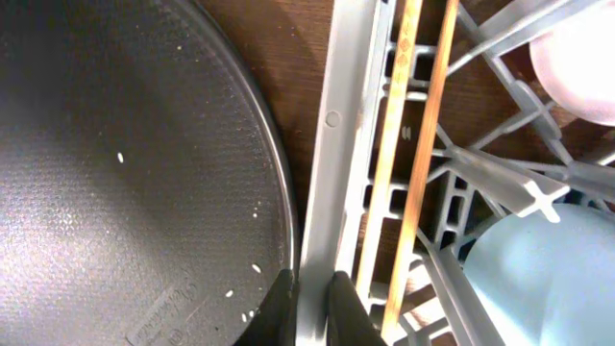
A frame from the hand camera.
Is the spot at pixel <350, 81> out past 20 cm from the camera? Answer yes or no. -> no
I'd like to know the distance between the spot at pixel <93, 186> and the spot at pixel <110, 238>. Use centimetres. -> 3.9
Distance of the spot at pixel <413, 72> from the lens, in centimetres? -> 15.7
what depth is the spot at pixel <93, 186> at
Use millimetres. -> 215
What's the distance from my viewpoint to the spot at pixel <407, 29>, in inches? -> 5.3
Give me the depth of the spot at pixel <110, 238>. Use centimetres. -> 22.1
